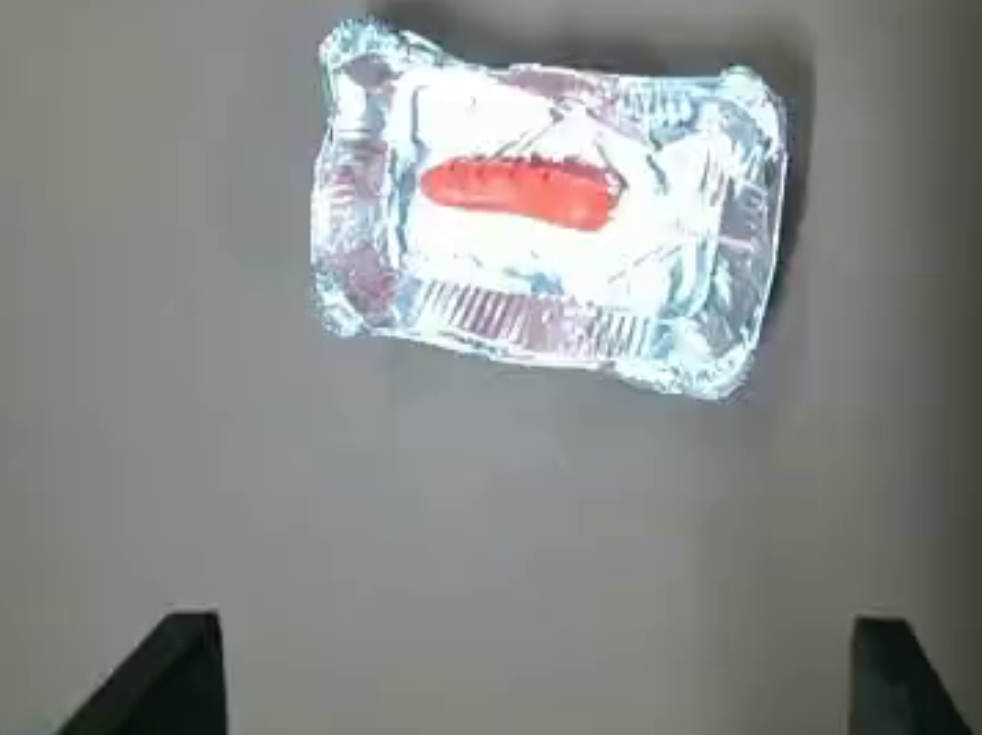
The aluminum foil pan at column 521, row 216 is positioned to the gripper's left.
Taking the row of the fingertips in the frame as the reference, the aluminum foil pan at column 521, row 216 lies above it.
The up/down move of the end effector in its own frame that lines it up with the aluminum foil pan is 3.8 cm up.
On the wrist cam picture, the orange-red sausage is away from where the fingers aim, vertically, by 4.8 cm up.
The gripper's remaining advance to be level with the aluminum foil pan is 39.2 cm.
